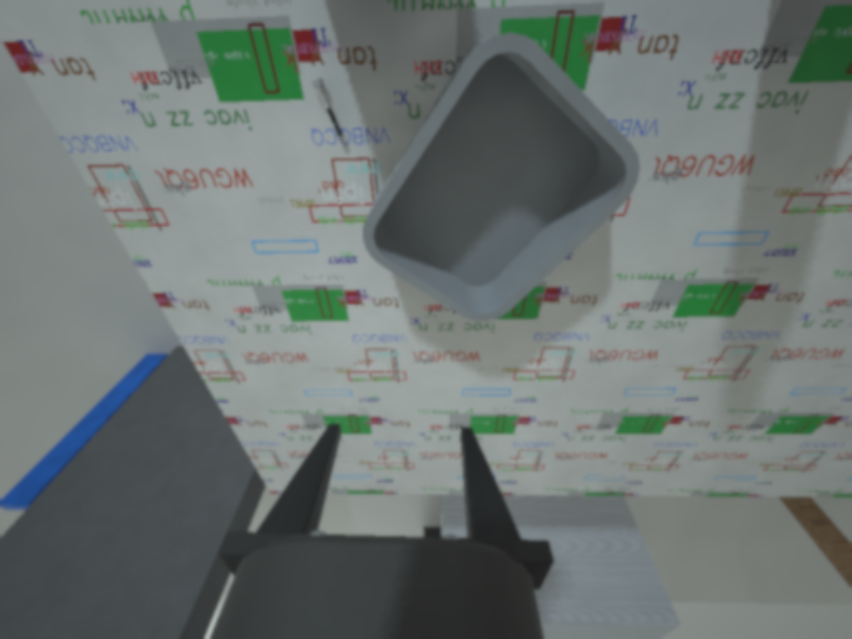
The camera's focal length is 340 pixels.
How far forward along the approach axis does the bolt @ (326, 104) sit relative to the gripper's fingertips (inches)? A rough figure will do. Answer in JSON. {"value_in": 6}
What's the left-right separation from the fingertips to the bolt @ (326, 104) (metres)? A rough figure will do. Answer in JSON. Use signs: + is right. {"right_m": -0.05}
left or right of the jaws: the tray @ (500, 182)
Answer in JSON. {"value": "right"}
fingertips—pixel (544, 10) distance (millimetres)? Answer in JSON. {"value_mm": 226}
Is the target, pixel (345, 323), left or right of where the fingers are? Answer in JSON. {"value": "left"}
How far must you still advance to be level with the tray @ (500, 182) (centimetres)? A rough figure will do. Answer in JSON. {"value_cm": 15}
